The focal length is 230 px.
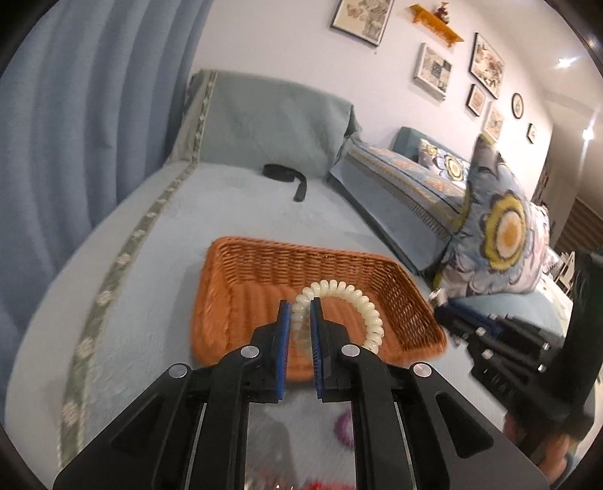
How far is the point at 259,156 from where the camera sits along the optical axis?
961 millimetres

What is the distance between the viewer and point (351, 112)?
3.406 feet

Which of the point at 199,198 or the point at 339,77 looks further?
the point at 339,77

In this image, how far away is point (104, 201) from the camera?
450 millimetres

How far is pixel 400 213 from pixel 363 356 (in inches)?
25.16

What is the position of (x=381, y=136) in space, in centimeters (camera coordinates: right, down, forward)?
(49.1, -69.0, 123.6)

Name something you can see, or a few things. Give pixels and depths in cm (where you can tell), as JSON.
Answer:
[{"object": "back cushion", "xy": [274, 124], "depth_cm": 92.8}, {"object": "cream spiral hair tie", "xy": [352, 299]}, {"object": "pale blue sofa seat", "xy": [234, 204], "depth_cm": 56.9}, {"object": "basket", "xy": [242, 287], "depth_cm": 30.5}]

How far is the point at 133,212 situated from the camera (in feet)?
1.394

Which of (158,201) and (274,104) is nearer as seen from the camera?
(158,201)

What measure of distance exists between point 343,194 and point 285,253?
2.273 ft

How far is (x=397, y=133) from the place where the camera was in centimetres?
124.1

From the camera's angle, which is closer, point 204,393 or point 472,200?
point 204,393

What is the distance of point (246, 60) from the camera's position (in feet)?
2.802

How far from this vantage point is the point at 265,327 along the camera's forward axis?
0.312 ft

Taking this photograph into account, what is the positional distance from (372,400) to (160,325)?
10.25 inches

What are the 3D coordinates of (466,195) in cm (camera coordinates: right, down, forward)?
(36.8, -12.1, 41.0)

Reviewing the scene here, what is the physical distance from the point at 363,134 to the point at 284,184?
71.7 cm

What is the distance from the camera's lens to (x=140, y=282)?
0.887 feet
